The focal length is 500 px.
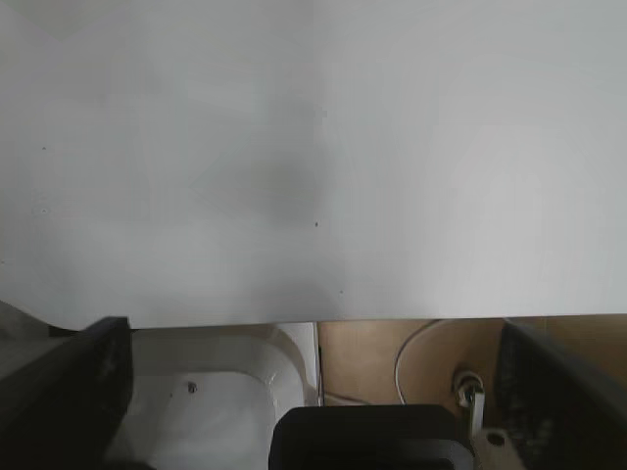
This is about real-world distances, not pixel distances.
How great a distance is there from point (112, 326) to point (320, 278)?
6.61 inches

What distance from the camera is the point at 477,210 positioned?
0.260 meters

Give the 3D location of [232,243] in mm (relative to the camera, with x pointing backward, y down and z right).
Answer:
(-268, 10, -45)

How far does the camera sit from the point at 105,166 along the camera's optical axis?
261mm

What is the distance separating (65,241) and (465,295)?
0.708 ft

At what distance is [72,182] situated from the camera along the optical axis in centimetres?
26.3

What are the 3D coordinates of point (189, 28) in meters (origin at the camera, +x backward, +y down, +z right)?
(-0.245, -0.094, -0.062)

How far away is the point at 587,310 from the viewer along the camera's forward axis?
271mm

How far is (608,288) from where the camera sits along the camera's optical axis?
0.268 metres

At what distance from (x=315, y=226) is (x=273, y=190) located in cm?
2.9

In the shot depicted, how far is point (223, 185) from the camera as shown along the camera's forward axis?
26.1cm

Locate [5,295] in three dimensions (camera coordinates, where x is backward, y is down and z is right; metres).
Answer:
(-0.279, 0.039, -0.171)

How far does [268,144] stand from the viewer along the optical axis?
0.256m

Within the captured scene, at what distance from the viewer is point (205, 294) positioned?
0.274 m

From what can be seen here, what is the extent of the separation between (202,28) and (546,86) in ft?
0.555

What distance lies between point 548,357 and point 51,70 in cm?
25.4

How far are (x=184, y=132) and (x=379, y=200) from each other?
4.15 inches

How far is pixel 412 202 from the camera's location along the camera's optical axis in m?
0.260
